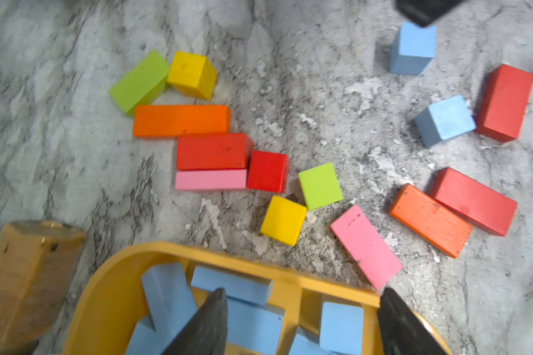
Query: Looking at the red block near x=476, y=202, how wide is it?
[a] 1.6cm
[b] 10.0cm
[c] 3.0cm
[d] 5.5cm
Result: c
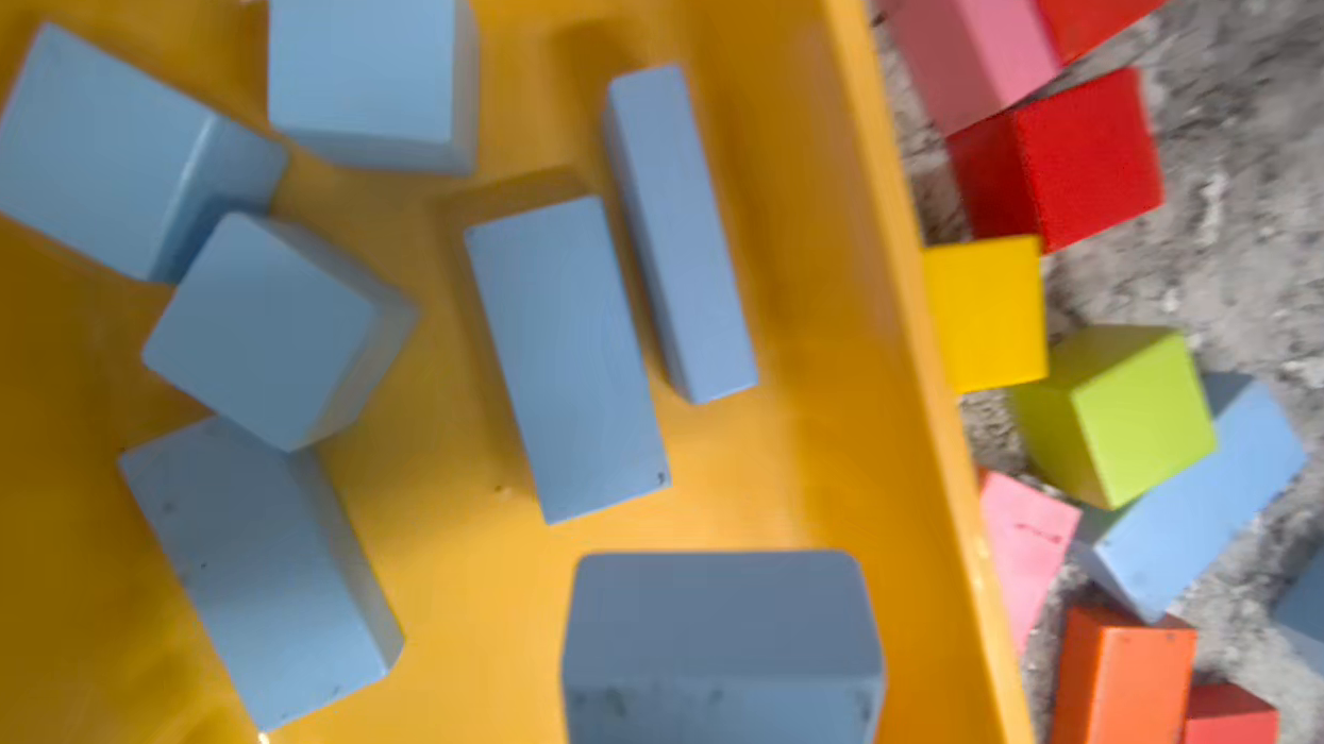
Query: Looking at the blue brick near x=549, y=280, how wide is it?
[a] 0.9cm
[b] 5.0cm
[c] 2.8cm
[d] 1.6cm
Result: c
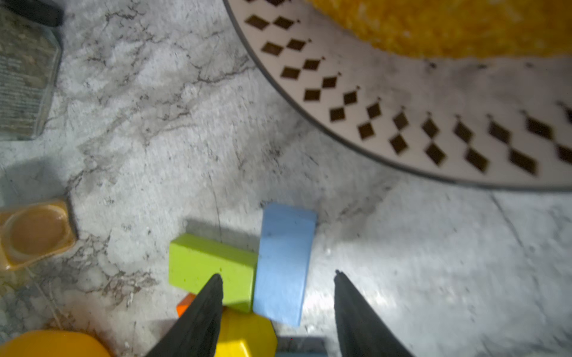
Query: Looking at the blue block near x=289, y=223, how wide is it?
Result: 2.8cm
